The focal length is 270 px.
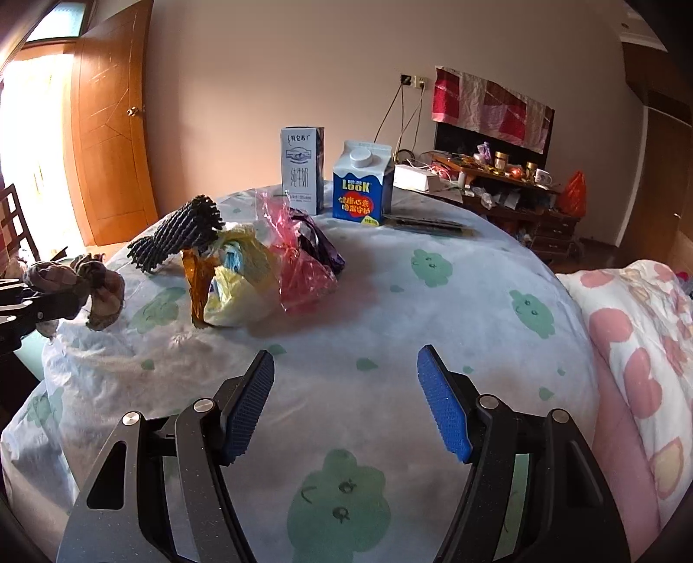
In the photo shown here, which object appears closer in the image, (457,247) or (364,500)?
(364,500)

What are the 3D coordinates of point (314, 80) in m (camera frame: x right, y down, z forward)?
(-0.169, -1.227, 1.263)

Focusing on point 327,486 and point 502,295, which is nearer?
point 327,486

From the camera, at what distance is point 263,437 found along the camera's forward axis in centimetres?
12.3

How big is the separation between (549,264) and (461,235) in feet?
6.082

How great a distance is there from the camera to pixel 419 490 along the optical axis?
0.096 meters

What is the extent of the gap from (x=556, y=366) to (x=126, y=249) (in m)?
0.500

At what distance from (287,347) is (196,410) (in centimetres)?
11.6

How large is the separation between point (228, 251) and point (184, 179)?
181.6cm

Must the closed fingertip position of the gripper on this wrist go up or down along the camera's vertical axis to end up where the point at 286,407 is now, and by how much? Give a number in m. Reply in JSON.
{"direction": "down", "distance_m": 0.036}

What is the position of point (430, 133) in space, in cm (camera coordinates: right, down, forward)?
(57.0, -97.7, 146.9)

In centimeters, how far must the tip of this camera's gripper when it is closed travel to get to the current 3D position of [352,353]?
5.3

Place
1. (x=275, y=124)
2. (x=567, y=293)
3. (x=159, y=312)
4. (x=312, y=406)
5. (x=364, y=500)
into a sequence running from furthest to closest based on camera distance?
(x=275, y=124) → (x=567, y=293) → (x=159, y=312) → (x=312, y=406) → (x=364, y=500)

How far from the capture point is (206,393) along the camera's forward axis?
0.470 ft

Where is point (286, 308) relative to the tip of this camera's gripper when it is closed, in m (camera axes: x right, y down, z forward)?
(-0.041, -0.020, 0.055)

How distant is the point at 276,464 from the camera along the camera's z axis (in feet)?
0.358

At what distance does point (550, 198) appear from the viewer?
4.293 feet

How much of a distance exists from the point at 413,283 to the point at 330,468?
0.601ft

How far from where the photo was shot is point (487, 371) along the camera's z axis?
0.160 m

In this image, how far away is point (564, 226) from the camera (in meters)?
1.389

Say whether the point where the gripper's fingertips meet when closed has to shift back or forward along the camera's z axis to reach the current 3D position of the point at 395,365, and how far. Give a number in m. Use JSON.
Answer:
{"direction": "forward", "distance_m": 0.042}

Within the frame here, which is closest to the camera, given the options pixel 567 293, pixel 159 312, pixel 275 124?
pixel 159 312

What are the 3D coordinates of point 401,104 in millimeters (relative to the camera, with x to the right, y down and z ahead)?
(367, -1120, 1364)

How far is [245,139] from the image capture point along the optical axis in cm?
145.0

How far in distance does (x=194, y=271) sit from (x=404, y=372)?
0.188 metres

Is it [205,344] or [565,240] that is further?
[565,240]

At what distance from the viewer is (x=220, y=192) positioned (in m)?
1.641
